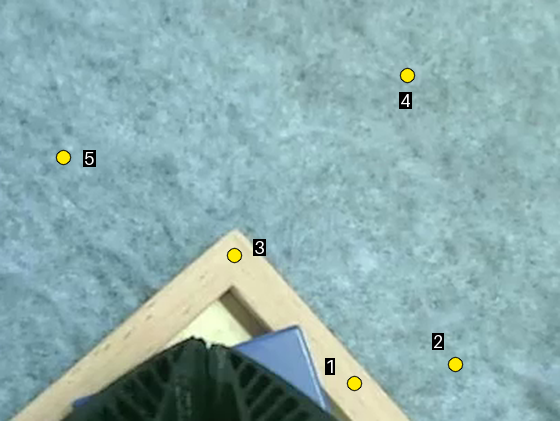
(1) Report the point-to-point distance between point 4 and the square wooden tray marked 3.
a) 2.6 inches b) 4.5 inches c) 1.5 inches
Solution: a
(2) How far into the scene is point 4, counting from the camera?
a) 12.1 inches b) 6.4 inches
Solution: b
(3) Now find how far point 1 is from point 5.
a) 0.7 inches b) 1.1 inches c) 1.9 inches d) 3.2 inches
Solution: d
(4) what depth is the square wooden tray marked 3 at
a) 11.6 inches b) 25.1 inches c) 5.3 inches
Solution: c
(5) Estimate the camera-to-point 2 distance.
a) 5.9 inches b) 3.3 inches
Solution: a
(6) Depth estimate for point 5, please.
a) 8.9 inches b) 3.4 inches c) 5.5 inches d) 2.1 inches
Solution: c
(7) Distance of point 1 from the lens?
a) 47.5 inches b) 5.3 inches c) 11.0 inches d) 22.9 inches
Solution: b
